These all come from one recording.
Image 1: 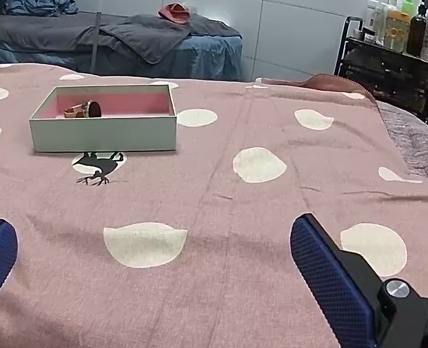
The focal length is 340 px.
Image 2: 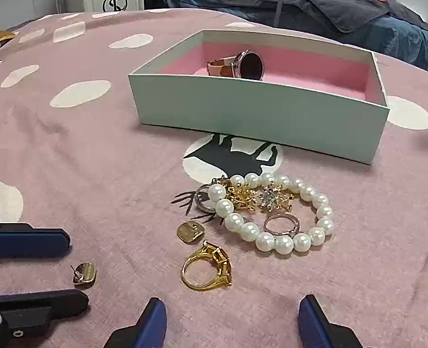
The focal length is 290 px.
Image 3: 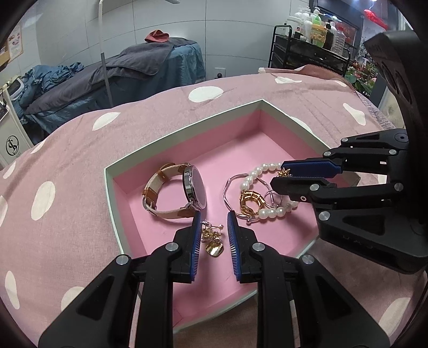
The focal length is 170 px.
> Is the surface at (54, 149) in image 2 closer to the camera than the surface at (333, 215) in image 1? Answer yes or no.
yes
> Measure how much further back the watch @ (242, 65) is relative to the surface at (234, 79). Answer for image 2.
around 8.0 cm
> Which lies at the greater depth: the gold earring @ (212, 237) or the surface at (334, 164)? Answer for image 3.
the gold earring @ (212, 237)
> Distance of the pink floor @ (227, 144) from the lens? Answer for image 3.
around 20.4 cm
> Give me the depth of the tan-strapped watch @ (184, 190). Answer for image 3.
around 13.0 cm
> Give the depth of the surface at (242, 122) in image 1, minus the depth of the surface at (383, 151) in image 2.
33.3 cm
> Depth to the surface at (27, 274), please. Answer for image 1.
around 22.6 cm
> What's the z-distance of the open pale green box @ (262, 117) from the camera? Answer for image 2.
around 20.4 cm
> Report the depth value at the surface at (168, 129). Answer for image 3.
around 22.5 cm
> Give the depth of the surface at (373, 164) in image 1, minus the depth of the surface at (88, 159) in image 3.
25.3 cm
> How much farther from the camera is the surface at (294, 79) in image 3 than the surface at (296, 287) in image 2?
20.2 cm
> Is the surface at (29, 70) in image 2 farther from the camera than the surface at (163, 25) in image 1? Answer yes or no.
no
